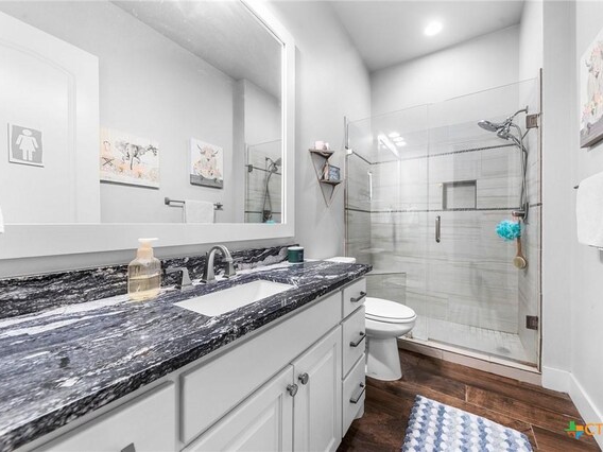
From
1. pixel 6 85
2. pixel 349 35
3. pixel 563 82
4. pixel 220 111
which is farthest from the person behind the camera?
pixel 349 35

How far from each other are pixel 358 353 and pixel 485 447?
28.0 inches

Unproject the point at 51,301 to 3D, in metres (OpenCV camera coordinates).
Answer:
(-0.69, 0.21, 0.80)

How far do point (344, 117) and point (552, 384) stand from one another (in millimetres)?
2482

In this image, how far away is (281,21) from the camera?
1678 mm

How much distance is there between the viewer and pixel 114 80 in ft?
3.11

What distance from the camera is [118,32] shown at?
0.96 meters

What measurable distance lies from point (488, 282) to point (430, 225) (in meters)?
0.70

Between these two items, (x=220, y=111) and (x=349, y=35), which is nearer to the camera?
(x=220, y=111)

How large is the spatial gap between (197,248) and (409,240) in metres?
2.09

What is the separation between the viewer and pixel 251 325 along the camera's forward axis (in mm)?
694

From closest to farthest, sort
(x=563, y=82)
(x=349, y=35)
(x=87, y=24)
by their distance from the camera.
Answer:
(x=87, y=24) < (x=563, y=82) < (x=349, y=35)

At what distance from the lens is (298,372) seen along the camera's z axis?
903 millimetres

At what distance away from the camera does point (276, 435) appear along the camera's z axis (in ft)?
2.68

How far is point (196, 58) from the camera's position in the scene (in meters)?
1.22

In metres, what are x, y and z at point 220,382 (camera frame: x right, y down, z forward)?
(-0.19, 0.36, 0.64)

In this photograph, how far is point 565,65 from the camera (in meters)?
1.56

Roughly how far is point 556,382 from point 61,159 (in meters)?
2.71

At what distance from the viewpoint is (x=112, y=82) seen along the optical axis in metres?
0.94

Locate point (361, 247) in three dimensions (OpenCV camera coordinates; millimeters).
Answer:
(610, 217, 2666)

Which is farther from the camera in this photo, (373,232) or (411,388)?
(373,232)

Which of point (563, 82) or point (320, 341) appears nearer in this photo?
point (320, 341)

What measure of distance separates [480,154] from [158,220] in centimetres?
256
